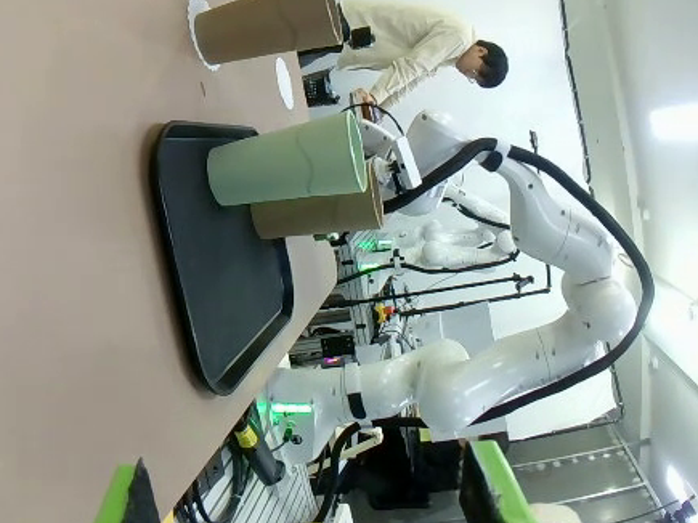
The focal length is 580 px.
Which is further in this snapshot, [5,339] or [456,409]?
[456,409]

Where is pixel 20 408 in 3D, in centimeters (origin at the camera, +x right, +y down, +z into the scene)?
(-17.6, 8.0, 27.2)

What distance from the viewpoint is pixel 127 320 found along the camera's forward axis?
15.96 inches

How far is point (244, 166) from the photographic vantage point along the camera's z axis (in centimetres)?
56.9

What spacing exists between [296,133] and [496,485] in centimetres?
48.6

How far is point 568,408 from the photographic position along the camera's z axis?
11.731 ft

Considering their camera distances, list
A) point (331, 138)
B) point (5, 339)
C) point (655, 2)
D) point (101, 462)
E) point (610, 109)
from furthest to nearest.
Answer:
point (610, 109), point (655, 2), point (331, 138), point (101, 462), point (5, 339)

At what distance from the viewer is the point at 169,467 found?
42.2cm

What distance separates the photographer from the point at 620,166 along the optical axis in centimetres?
410.5

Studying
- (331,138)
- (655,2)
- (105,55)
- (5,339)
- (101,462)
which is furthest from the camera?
(655,2)

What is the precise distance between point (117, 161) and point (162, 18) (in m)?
0.210

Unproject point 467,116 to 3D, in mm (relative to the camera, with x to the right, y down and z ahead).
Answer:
(731, -884, 3440)

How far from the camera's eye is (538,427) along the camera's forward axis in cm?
360.6

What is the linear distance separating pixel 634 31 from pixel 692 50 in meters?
0.710

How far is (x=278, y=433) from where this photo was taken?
103.7cm

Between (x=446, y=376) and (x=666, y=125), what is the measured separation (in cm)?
333.1

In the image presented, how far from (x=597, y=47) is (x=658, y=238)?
1483 mm

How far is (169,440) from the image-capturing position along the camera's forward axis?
0.432 metres

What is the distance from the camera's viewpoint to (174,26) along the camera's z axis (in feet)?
1.899

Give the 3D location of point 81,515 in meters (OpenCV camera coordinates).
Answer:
(-0.160, 0.155, 0.304)

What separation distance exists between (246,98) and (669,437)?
411.1cm

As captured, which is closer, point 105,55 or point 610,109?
point 105,55

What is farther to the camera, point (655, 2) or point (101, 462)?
point (655, 2)
